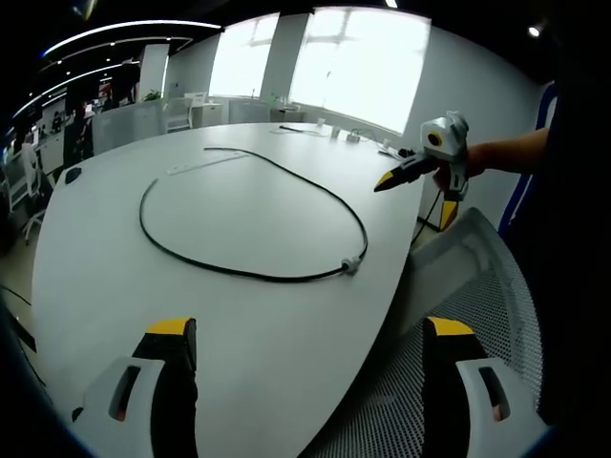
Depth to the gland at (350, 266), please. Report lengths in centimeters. 29.7 centimeters
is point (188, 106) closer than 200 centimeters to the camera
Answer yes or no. no
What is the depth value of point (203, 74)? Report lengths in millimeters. 3350 millimeters
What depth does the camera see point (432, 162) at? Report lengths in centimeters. 29.7 centimeters
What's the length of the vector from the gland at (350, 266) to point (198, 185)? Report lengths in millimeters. 385 millimeters
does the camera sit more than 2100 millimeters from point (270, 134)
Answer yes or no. no
